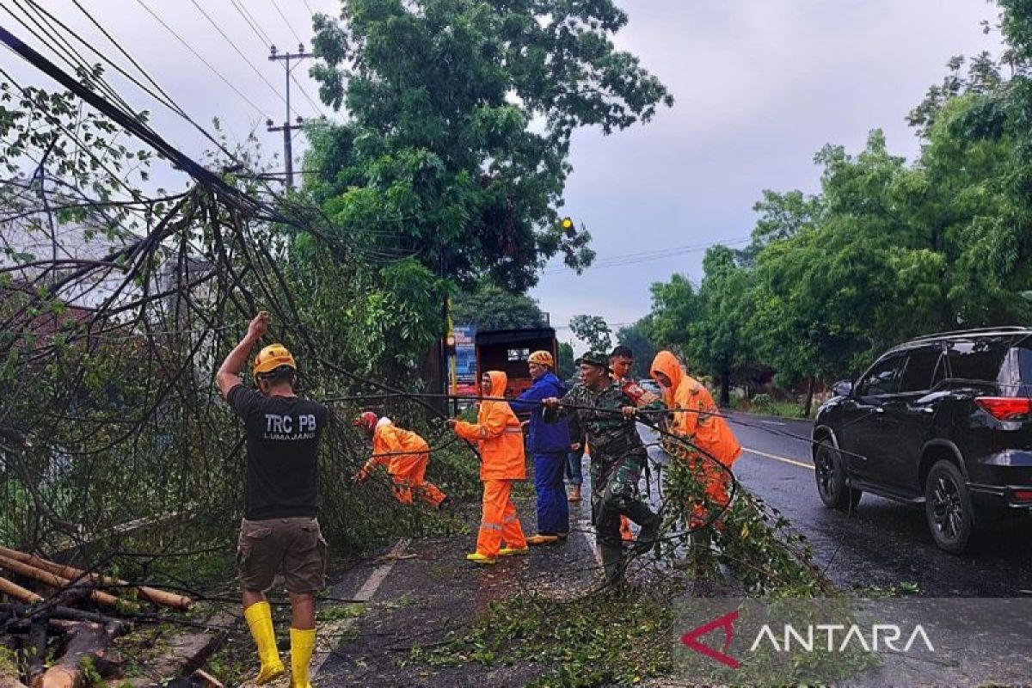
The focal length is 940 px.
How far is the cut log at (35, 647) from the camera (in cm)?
491.6
